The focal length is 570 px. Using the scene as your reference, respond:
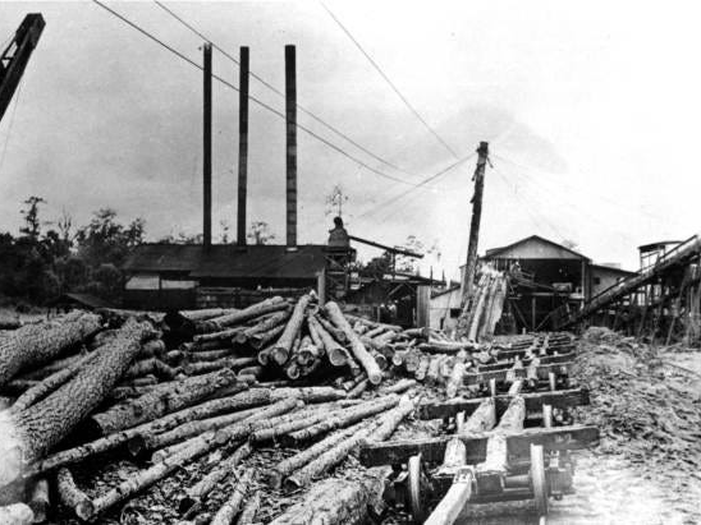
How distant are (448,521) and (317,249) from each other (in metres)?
29.8

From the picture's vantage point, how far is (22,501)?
5020 mm

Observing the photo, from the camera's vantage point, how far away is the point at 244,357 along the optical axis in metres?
10.6

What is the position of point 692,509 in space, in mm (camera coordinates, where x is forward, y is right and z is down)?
(4322, 2556, 1845)

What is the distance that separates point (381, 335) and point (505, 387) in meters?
6.56

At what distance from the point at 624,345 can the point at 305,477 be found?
13.0 m

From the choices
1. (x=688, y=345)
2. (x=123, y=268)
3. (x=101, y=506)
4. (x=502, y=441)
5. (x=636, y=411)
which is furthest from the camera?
(x=123, y=268)

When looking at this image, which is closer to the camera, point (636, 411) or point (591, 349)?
point (636, 411)

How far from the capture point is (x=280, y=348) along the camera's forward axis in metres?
10.3

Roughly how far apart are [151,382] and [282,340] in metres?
3.12

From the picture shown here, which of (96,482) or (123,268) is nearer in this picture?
(96,482)

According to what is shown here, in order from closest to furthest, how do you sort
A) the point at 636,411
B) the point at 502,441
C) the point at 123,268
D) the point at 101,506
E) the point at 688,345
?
the point at 502,441, the point at 101,506, the point at 636,411, the point at 688,345, the point at 123,268

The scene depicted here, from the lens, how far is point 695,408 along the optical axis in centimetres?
802

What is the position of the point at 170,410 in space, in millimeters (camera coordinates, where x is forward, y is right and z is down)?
(7147, -2262, 1868)

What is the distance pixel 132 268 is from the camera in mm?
32070

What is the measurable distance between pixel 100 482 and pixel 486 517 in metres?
4.00

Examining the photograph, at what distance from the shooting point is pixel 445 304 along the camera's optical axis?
39.0 m

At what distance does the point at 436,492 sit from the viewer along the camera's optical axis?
3876mm

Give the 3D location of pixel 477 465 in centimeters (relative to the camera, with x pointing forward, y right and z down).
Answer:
(349, 77, 124)

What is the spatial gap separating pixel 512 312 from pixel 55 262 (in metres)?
33.9

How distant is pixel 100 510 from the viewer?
16.5 ft

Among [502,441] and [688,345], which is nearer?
[502,441]

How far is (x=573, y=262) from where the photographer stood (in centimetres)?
3799
